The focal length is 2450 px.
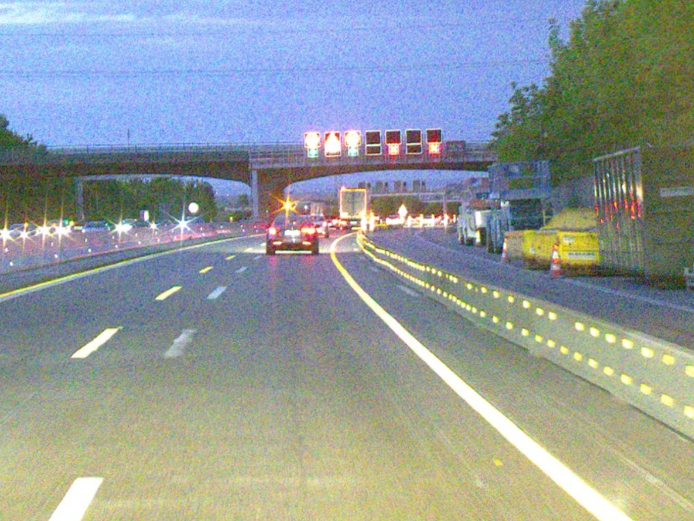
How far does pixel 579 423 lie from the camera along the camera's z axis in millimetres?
17371

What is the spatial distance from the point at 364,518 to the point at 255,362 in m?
12.1

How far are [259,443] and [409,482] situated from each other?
2.37 meters

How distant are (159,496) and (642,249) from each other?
121ft

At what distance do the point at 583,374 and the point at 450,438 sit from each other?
20.9 ft

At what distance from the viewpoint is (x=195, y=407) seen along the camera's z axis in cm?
1872

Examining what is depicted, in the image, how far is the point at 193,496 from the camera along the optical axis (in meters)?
13.1

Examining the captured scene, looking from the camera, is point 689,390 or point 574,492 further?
point 689,390

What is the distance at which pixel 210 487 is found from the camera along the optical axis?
13.3 meters

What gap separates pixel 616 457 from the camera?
15119 mm

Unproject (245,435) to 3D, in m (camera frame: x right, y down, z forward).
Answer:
(-0.69, 1.17, 16.57)

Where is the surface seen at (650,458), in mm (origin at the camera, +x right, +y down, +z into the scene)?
(1851, 1197, 15039)

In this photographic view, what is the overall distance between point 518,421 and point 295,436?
1.87m

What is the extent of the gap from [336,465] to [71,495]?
208 centimetres

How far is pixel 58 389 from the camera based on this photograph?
20172 millimetres

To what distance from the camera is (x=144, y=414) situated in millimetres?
17927

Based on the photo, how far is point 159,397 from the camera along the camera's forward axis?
19.5m

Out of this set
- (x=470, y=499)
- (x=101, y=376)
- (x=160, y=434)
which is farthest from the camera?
(x=101, y=376)

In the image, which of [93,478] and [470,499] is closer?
[470,499]

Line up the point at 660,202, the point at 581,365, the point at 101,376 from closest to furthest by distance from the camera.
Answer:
the point at 101,376 < the point at 581,365 < the point at 660,202

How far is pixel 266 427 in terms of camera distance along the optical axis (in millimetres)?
17040

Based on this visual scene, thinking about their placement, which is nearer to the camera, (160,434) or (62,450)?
(62,450)

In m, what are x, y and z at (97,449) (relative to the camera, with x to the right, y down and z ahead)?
(-1.58, 1.19, 15.45)
